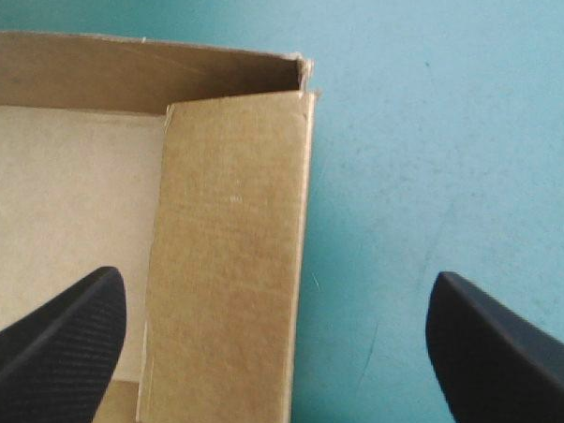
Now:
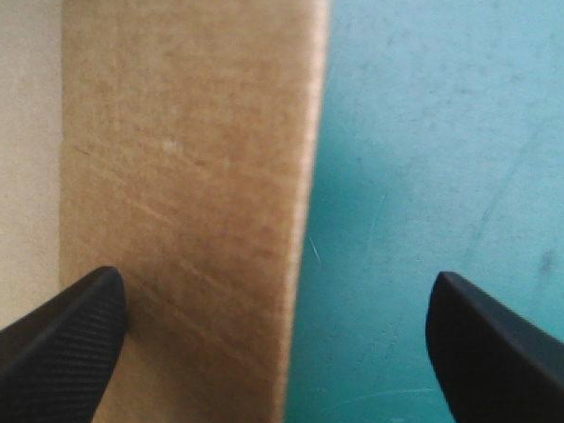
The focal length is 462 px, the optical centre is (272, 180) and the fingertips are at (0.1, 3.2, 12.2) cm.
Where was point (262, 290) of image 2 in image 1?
[285, 255]
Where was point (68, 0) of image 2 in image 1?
[172, 132]
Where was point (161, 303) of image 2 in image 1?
[227, 281]
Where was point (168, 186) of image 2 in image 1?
[233, 219]
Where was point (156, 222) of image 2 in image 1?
[225, 238]
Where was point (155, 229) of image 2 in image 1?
[224, 242]
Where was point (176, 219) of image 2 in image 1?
[238, 234]
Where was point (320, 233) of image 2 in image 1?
[319, 269]
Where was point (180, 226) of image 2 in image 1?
[240, 237]
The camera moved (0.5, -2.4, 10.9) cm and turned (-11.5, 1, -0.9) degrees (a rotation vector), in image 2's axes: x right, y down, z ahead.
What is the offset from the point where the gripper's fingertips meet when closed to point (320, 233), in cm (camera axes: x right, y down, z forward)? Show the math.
Match in image 1: (319, 269)
Lens distortion: small
Corrected for the turn = (319, 269) rotated by (11.5, -1, 0.9) degrees = (309, 176)
Parallax in y = 176 - 233 = -57 px
Pixels from centre = 176 - 180 = -4 px
Depth = (focal length * move down - pixels from centre * move ahead) / parallax = (462 * (-2.4) - (-4) * 10.9) / (-57) = (-1108.8 - (-43.6)) / (-57) = -1065.2 / (-57) = 18.7 cm
Right of the camera = (x - centre x) * depth / focal length = (320 - 272) * 18.7 / 462 = 1.9 cm
Down from the camera = (y - centre y) * depth / focal length = (233 - 180) * 18.7 / 462 = 2.1 cm
From the fingertips = (right, down, depth) - fingertips = (1.9, 2.1, 18.7) - (0.1, 3.2, 12.2) = (1.8, -1.1, 6.5) cm
Between the fingers? no
